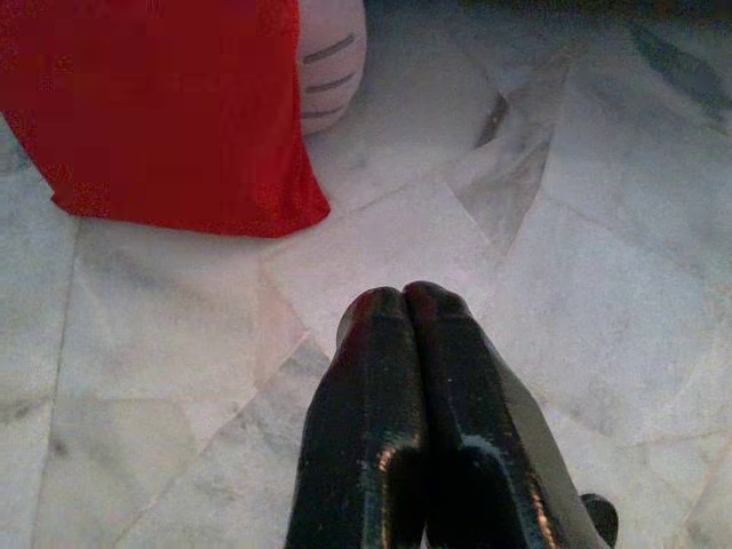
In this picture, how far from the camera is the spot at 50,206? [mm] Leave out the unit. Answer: 679
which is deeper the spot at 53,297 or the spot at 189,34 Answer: spot at 53,297
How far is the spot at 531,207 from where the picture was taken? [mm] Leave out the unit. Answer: 710
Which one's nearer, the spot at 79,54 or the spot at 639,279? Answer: spot at 79,54
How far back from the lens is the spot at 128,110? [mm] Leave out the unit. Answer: 480
